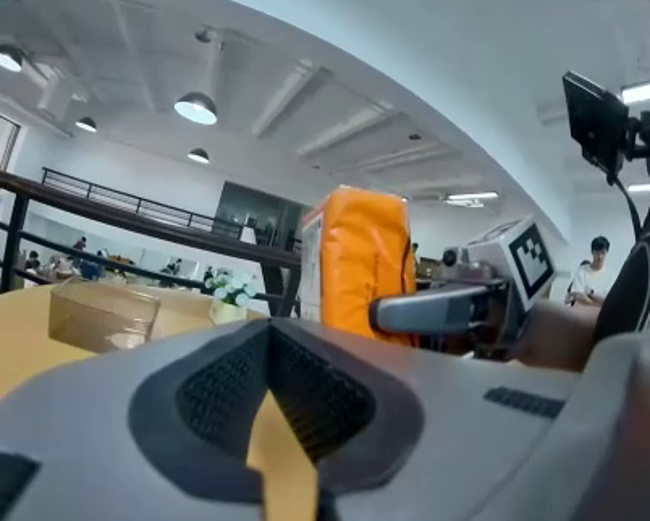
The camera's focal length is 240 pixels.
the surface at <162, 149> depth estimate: 394 centimeters
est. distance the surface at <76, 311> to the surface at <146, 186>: 536 centimeters
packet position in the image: <361, 261>
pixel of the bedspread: bedspread not found
